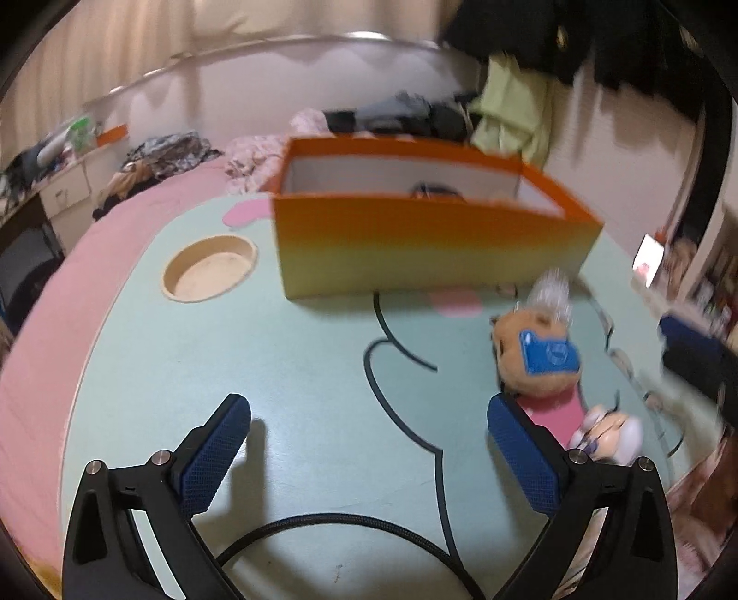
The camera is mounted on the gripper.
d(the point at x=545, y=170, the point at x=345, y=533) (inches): 45.4
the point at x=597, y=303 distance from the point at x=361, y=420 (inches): 9.3
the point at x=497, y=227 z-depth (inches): 6.3
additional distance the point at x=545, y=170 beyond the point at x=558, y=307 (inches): 26.1
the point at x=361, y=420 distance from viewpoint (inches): 5.0
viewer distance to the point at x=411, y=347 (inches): 6.5
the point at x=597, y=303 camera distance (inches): 8.0
